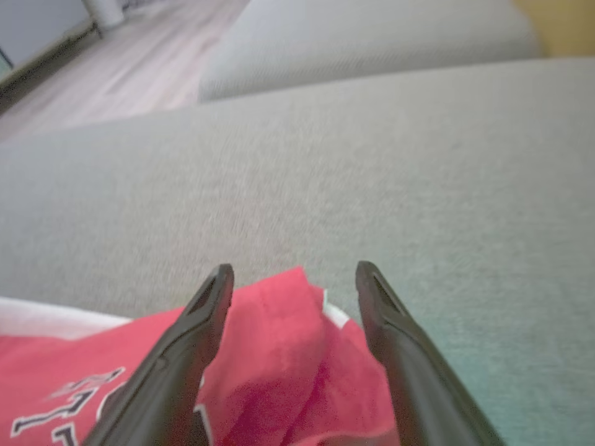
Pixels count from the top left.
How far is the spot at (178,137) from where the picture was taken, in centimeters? Approx. 30.7 centimeters.
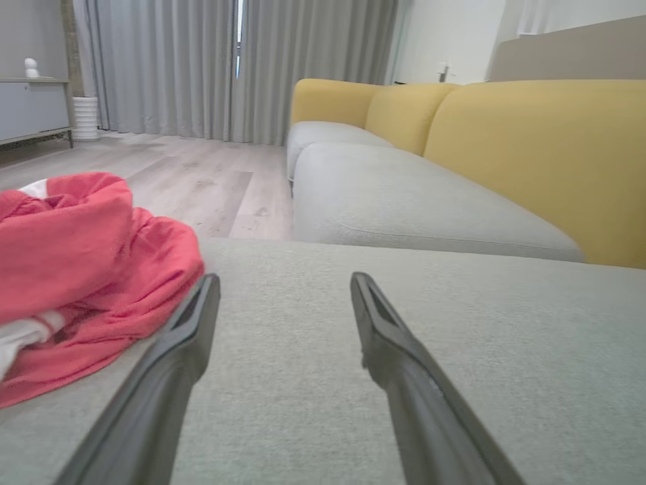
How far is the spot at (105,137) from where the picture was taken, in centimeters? Approx. 295.2 centimeters.
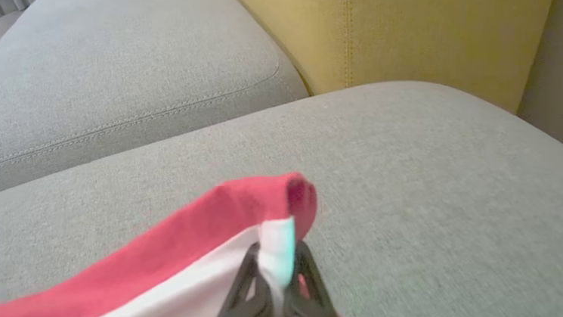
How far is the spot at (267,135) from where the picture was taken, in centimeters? Approx. 31.6 centimeters.
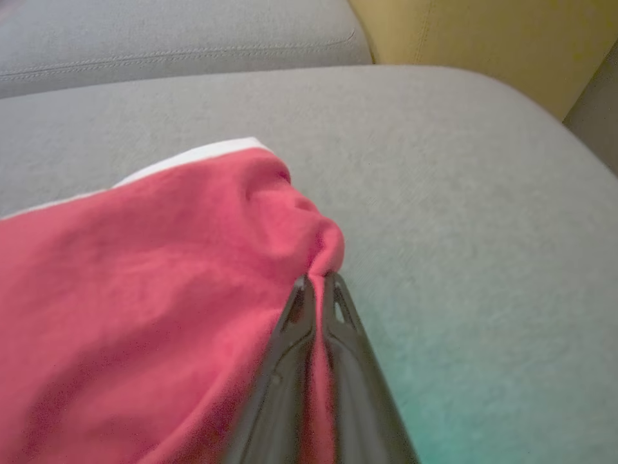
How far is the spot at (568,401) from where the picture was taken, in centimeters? Approx. 11.6 centimeters.
